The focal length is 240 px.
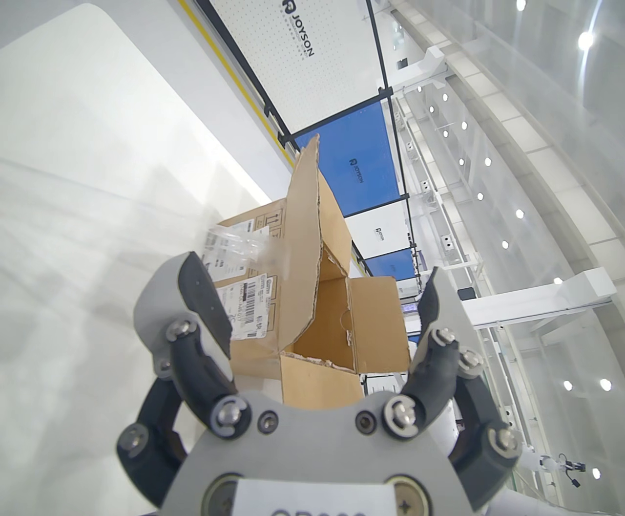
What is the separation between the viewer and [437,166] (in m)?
6.468

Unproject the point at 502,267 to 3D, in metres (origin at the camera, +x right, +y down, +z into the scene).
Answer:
(4.331, 0.219, 5.373)

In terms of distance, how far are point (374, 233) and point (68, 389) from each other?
3.705 metres

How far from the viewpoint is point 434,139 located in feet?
21.541

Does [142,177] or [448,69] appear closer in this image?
[142,177]

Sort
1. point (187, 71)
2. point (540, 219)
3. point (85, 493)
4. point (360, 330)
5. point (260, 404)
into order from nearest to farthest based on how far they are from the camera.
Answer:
point (260, 404)
point (85, 493)
point (360, 330)
point (187, 71)
point (540, 219)

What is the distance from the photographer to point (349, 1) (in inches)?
60.02

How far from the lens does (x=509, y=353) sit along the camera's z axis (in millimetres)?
5332

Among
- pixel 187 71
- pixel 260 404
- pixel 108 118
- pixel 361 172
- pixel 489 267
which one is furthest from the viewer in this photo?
pixel 489 267

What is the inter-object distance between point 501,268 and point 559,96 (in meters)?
3.549

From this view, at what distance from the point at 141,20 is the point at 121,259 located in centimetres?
160.4

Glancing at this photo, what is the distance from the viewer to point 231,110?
5.512 feet

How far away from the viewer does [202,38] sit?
1.545 meters

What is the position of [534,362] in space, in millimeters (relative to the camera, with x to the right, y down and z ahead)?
(4860, 2356, 4922)

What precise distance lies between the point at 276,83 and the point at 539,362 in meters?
7.189

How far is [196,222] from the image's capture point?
38.4cm

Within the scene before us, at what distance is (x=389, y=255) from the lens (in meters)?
4.065

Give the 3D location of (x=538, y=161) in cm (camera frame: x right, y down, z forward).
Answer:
(416.7, -181.7, 414.1)

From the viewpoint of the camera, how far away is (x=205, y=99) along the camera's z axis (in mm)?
1428

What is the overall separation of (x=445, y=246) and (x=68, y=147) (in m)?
6.732

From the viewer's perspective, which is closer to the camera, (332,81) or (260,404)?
(260,404)

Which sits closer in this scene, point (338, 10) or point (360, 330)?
point (360, 330)

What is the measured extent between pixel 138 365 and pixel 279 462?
0.291 meters
